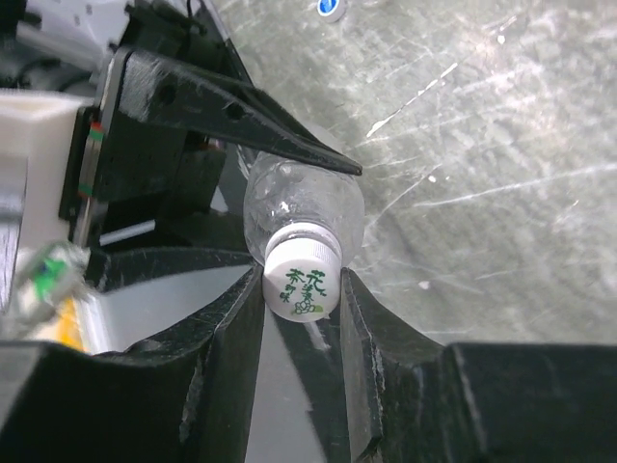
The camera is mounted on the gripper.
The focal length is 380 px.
jaw tip to the white cap located at (x=303, y=265) distance: 14 mm
jaw tip to the bottle located at (x=303, y=207) distance: 35 mm
